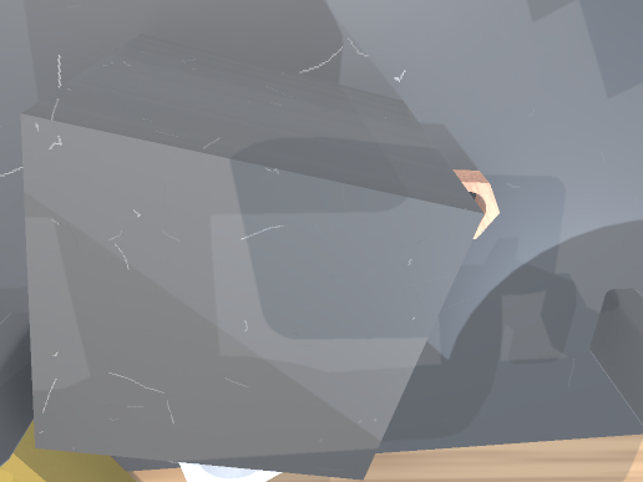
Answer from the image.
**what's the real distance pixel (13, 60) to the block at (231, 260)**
65 mm.

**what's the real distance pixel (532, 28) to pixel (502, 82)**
10 mm.

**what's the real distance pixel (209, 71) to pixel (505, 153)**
61 mm.

